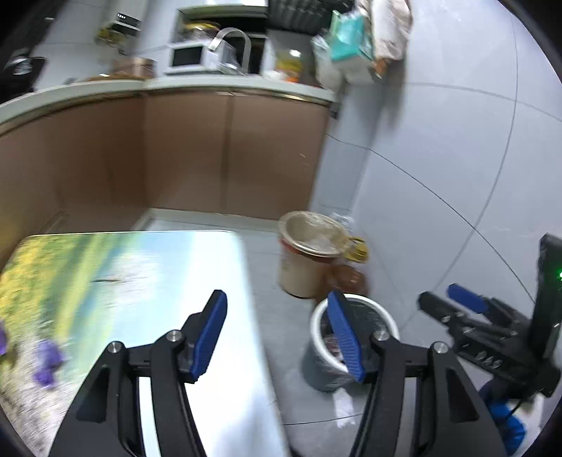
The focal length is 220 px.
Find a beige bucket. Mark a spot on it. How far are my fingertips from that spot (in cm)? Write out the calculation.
Where the fingertips would meet: at (278, 293), depth ~ 13.1 cm
Beige bucket: at (313, 240), depth ~ 86.5 cm
Forward = object depth - fingertip depth = 86.5 - 13.1 = 73.4 cm
Right of the fingertips ~ 14.0 cm
Down from the fingertips ~ -2.1 cm
Total distance = sqrt(forward**2 + right**2 + down**2) = sqrt(73.4**2 + 14.0**2 + (-2.1)**2) = 74.8 cm
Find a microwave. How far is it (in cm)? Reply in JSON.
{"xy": [202, 59], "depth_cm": 99.7}
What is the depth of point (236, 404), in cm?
17.0
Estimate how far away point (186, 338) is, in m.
0.07
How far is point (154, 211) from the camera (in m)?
1.10
